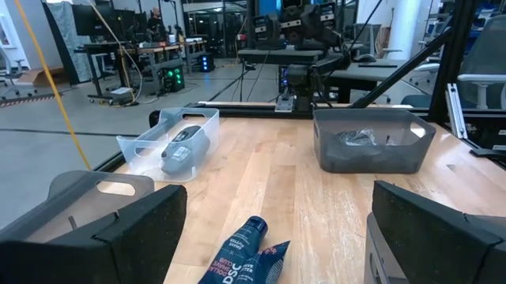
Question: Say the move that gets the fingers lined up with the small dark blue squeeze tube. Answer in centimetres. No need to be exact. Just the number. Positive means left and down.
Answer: [3, 15]

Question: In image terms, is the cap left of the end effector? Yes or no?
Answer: Yes

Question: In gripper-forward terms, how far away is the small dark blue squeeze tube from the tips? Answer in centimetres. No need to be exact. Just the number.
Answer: 13

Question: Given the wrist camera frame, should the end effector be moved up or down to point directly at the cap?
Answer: down

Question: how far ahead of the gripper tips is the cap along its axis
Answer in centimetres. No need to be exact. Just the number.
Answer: 17

